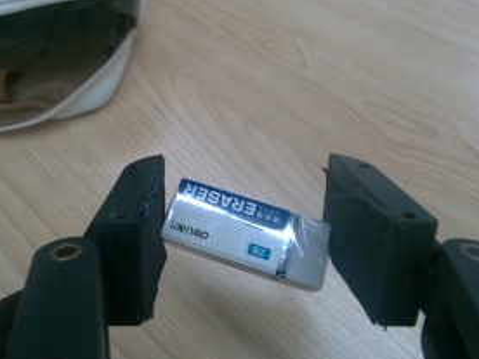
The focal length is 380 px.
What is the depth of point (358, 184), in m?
0.08
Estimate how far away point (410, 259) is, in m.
0.07
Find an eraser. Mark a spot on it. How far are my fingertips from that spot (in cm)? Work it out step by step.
Where the fingertips would meet: at (242, 184), depth: about 11.2 cm
Eraser: at (245, 231), depth: about 8.1 cm
Forward = object depth - fingertip depth = 8.1 - 11.2 = -3.1 cm
Right of the fingertips: about -0.2 cm
Down from the fingertips: about 0.8 cm
Straight-line distance = sqrt(forward^2 + right^2 + down^2) = sqrt((-3.1)^2 + (-0.2)^2 + 0.8^2) = 3.2 cm
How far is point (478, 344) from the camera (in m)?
0.05
